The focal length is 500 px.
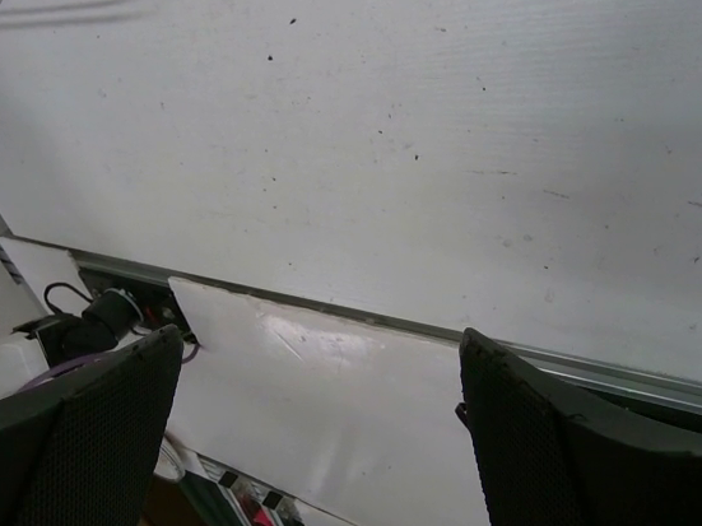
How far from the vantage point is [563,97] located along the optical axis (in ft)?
0.96

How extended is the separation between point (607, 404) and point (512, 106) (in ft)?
0.83

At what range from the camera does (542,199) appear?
33.4 cm

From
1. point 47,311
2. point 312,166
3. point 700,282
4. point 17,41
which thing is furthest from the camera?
point 47,311

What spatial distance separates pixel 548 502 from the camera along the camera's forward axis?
84mm

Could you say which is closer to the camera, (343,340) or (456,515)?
(343,340)

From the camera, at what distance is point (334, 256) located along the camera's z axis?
18.10 inches

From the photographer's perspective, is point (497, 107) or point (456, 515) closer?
point (497, 107)

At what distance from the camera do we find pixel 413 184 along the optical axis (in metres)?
0.37

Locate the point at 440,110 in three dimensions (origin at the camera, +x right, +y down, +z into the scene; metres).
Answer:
(0.058, -0.100, 0.331)

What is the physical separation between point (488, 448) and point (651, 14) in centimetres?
24.3

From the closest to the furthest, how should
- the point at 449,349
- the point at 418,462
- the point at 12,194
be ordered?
the point at 449,349
the point at 418,462
the point at 12,194

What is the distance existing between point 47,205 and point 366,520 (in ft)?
2.20

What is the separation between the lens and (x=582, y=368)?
15.85 inches

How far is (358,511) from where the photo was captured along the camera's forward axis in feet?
2.57

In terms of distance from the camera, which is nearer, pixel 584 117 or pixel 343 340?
pixel 584 117

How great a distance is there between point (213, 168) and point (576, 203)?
31.1 cm

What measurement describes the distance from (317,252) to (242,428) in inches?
18.02

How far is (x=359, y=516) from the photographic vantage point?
794 millimetres

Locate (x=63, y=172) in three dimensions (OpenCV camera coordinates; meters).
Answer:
(-0.345, -0.108, 0.590)

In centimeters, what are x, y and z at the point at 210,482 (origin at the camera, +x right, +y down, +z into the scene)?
(-30.2, 47.2, 104.6)

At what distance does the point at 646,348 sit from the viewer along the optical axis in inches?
14.30

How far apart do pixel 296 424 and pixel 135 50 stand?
0.50 meters
